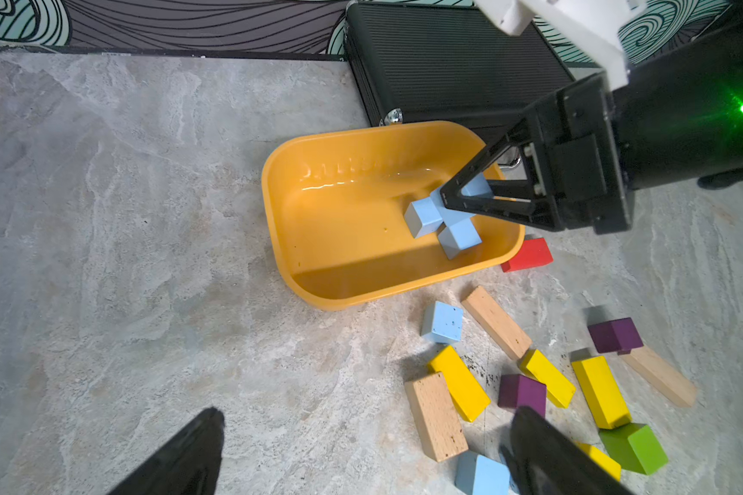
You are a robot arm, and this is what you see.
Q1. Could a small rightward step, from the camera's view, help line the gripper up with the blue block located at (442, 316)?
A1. Yes.

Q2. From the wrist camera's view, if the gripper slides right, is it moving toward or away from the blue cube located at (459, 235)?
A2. Toward.

